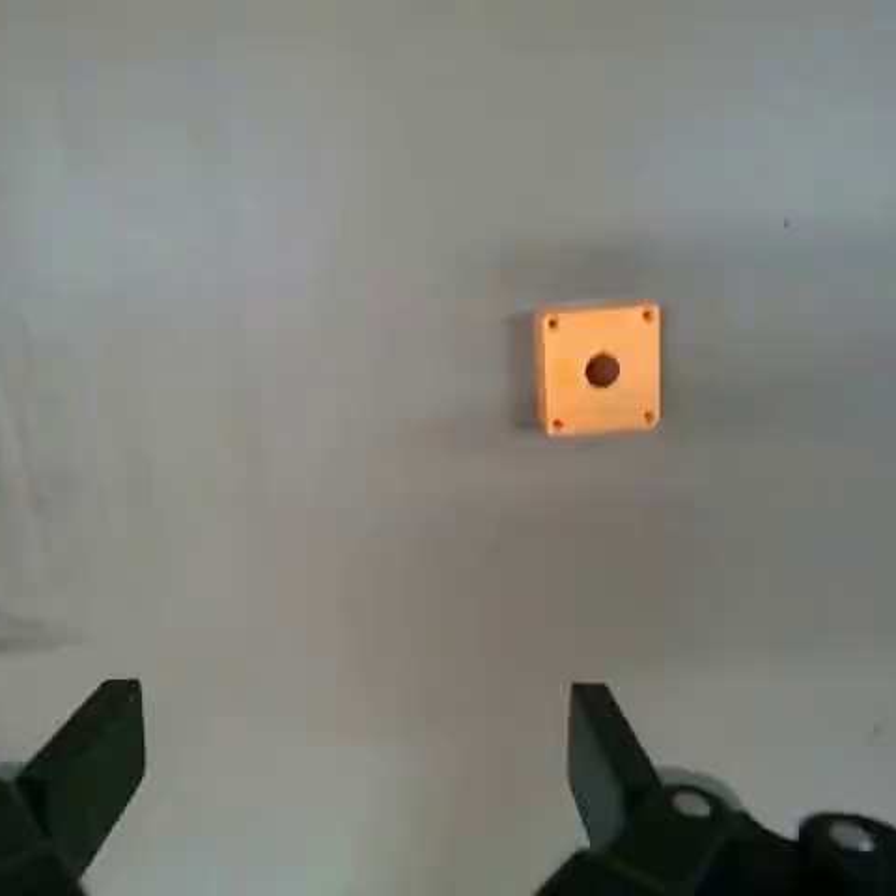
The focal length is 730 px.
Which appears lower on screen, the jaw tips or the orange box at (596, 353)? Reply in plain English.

The jaw tips are lower in the picture.

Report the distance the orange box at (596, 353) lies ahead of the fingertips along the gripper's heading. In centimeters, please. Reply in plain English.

Still 30.9 centimetres.

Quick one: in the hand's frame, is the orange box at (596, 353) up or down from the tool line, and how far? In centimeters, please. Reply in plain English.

You'd move 7.8 centimetres up.

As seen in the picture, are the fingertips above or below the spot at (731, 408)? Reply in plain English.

The fingertips appear below the spot at (731, 408) in the picture.

